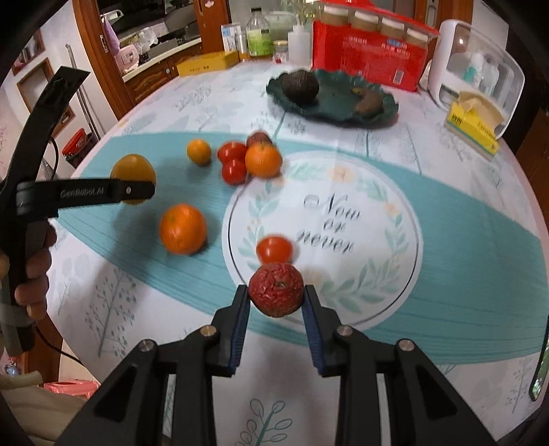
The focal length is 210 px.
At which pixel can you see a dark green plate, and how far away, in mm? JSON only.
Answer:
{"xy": [338, 106], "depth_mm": 290}

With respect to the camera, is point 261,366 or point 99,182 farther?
point 261,366

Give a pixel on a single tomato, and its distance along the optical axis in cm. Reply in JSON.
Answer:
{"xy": [273, 249], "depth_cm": 16.0}

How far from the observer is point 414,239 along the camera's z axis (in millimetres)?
179

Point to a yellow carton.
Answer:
(474, 127)

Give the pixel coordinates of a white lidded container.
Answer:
[480, 69]

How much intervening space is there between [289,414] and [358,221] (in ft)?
0.60

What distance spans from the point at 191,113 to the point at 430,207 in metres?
0.41

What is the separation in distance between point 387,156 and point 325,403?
28.5 centimetres

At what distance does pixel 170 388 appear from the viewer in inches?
4.74

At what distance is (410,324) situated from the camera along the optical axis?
14.2cm

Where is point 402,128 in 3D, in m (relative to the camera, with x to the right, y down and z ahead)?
(0.215, -0.182, 0.273)

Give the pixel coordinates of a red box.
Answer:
(364, 51)

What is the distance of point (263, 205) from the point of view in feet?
0.68

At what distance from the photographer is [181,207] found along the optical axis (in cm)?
17.0

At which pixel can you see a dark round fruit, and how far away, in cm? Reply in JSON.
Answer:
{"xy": [300, 86], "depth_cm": 25.9}

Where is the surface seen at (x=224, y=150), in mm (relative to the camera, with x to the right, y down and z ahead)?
(-57, -96, 217)

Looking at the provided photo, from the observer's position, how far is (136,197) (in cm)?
15.6

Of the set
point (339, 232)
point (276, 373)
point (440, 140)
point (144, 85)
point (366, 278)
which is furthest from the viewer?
point (144, 85)

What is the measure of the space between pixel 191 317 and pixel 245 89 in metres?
0.42

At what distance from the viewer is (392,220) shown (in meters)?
0.19

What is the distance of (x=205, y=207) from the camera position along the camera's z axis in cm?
21.1

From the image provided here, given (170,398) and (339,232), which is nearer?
(170,398)
